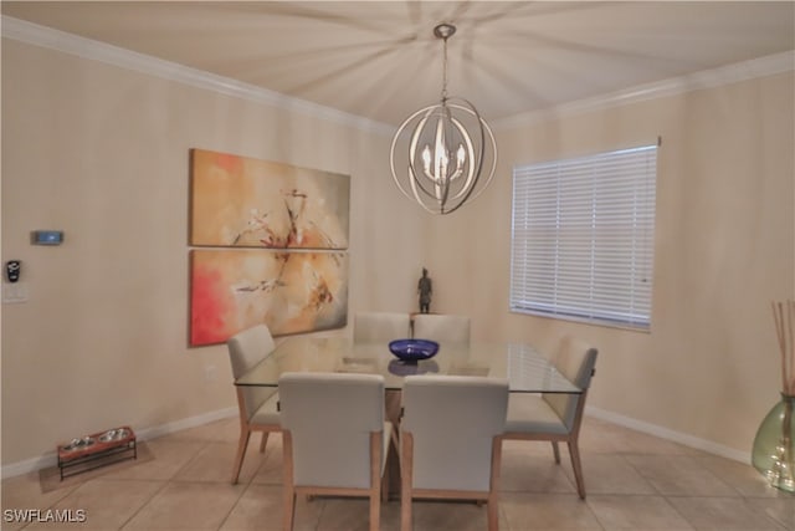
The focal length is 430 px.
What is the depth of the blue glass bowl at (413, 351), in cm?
254.9
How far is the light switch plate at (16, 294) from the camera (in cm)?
247.7
